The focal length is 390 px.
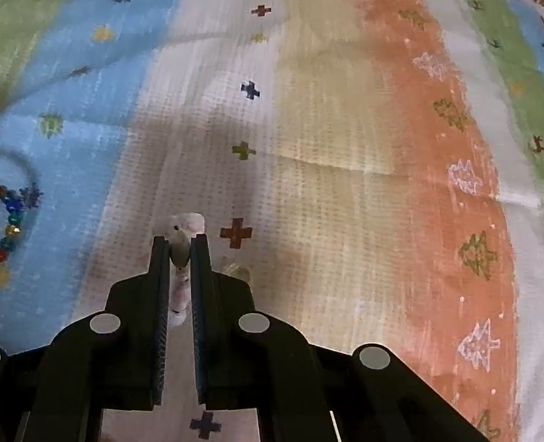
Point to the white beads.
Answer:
(187, 225)

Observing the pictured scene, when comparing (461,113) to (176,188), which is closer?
(176,188)

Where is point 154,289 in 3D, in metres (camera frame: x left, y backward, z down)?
(0.028, -0.092, 0.018)

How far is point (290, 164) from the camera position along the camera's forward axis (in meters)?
0.260

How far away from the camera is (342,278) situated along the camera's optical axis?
23.6cm

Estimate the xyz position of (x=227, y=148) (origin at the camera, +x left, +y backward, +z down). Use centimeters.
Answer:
(3.0, -25.6, -4.9)

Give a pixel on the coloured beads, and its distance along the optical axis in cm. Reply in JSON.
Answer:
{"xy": [12, 227], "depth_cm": 20.5}

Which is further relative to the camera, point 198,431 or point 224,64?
point 224,64

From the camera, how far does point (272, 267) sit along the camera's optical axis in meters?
0.229

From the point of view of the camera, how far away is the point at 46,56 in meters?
0.265

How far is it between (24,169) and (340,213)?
0.710 ft

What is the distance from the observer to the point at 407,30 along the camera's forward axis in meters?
0.372

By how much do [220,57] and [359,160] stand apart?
0.446ft

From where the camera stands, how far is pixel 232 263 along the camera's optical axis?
0.226m

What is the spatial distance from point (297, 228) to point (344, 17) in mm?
249

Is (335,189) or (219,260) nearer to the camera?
(219,260)

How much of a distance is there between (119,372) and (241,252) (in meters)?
0.160

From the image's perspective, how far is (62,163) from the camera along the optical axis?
230 millimetres

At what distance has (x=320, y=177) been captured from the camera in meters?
0.262
